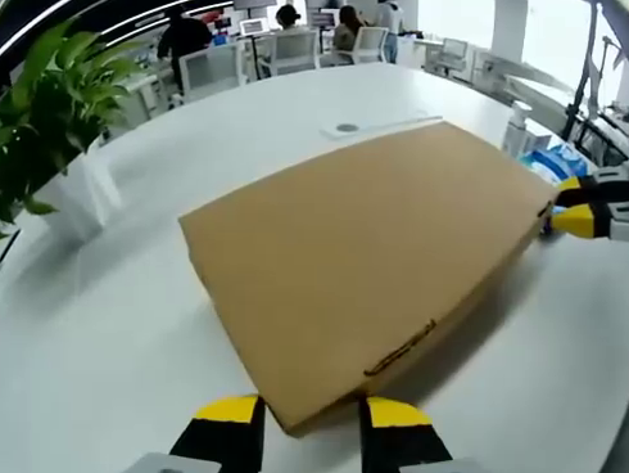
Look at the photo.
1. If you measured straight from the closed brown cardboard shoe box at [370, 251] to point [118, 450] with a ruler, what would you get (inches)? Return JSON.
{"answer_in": 10.3}
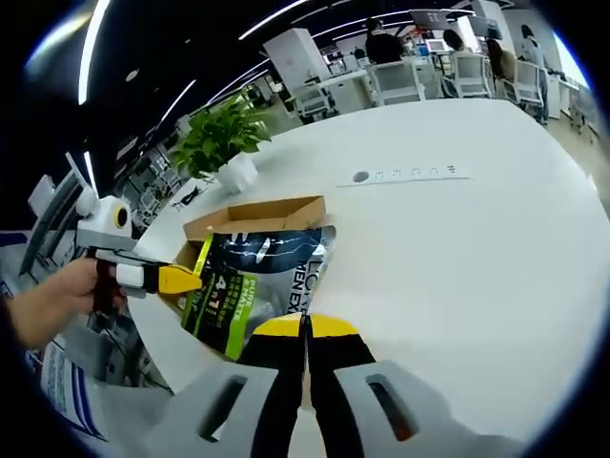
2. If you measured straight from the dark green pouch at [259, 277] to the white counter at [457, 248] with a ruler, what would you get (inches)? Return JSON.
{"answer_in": 10.6}
